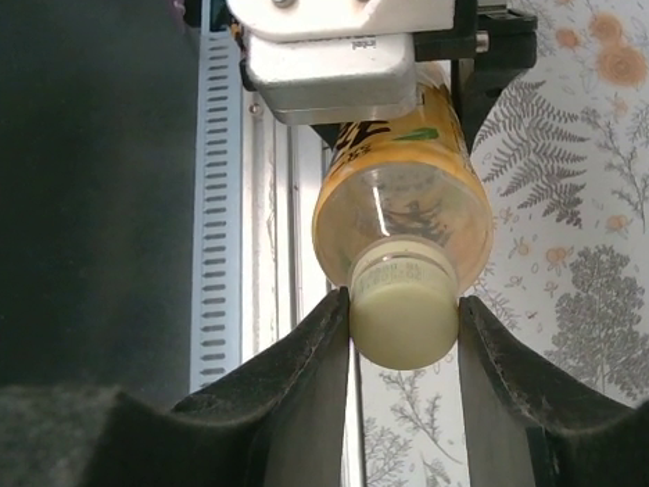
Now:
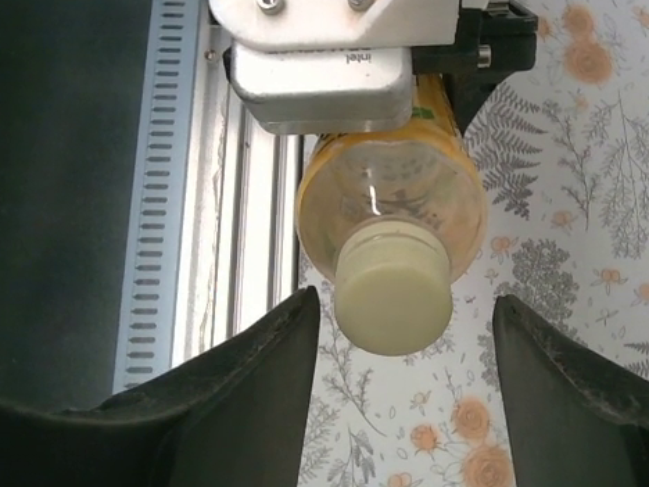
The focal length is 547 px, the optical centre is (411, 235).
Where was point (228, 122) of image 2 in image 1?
[276, 169]
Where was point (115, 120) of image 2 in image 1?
[173, 179]
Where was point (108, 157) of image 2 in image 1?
[170, 214]
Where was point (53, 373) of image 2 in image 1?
hidden
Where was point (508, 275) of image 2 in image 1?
[568, 286]
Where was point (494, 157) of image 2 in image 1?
[538, 170]
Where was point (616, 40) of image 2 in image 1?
[647, 41]
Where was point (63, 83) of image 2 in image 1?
[125, 152]
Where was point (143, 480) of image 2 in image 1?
on the gripper
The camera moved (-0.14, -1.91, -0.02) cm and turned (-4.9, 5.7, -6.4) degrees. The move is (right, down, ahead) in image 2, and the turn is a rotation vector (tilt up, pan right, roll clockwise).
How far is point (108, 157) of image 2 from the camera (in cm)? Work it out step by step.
In image 1: (170, 214)
Lens distortion: small
Corrected for the turn = (170, 214) rotated by (4.9, -5.7, 6.4) degrees = (106, 133)
Shift in y = 133 - 157 = -24 px
Pixels from centre = 133 - 235 = -102 px
Depth = (focal length * move down - pixels from centre * move ahead) / shift = (547 * (-1.91) - (-102) * (-0.02)) / (-24) = (-1044.77 - 2.04) / (-24) = -1046.81 / (-24) = 43.6 cm
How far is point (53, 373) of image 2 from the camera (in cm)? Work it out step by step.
In image 1: hidden, so can't triangulate
Depth by eye ≈ 39.9 cm
